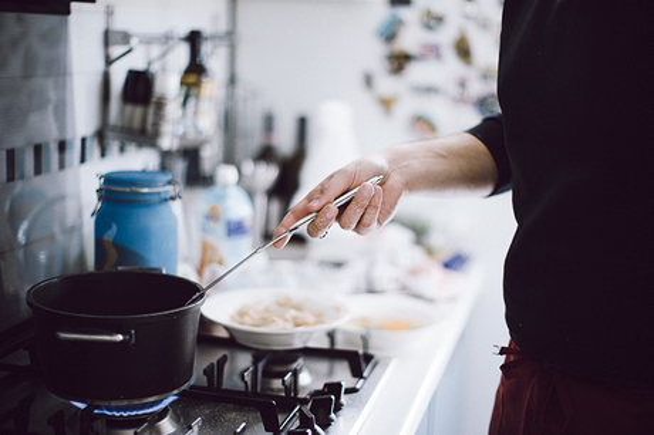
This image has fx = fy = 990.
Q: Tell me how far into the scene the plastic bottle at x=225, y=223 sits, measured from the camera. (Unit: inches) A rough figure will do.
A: approximately 72 in
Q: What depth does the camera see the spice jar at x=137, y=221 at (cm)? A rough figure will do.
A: approximately 146 cm
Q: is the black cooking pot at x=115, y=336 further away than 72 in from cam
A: no
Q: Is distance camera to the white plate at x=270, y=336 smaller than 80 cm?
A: no
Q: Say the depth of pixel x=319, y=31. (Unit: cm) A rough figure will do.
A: approximately 230 cm
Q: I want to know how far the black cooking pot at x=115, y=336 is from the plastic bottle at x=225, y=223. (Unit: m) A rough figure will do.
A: approximately 0.70 m
